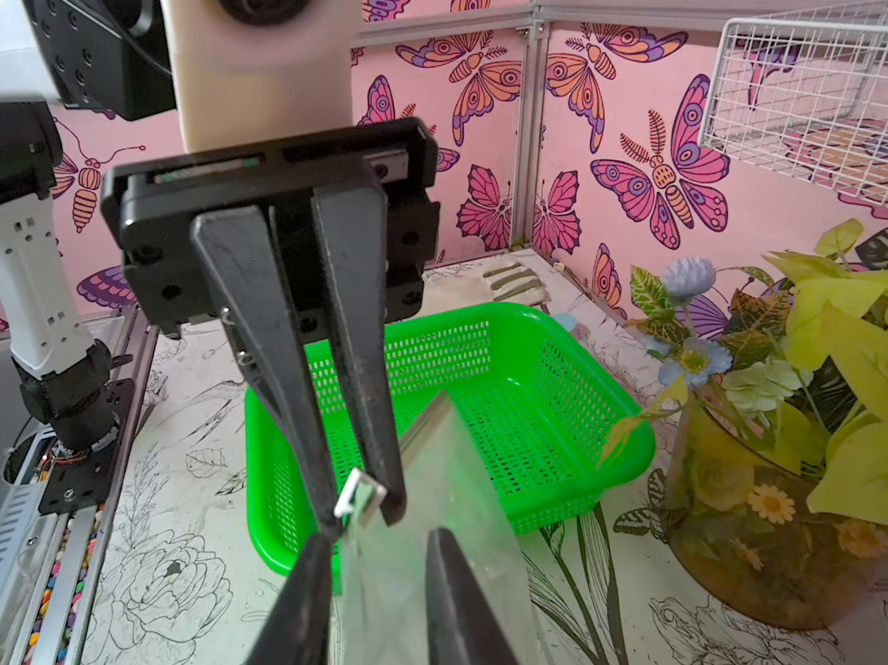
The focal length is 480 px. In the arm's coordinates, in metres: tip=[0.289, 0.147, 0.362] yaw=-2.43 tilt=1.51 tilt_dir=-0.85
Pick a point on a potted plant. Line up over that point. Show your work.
Potted plant: at (790, 412)
Spot straight below the gripper: below the picture
Error right in the picture ~ 0.278 m
Error up in the picture ~ 0.196 m
Picture right, in the arm's axes = (cos(yaw), sin(yaw)) = (cos(-2.43), sin(-2.43)) = (-0.757, -0.653)
Picture up, in the arm's axes = (-sin(yaw), cos(yaw)) = (0.653, -0.757)
Move = error right * picture right + error up * picture up = 0.278 * (-0.757, -0.653) + 0.196 * (0.653, -0.757) = (-0.082, -0.330) m
New position = tip + move = (0.289, 0.147) + (-0.082, -0.330) = (0.207, -0.183) m
Distance to move = sqrt((-0.082)**2 + (-0.330)**2) = 0.340 m
Lined up to begin with (within 0.02 m)? 0.340 >= 0.02, so no
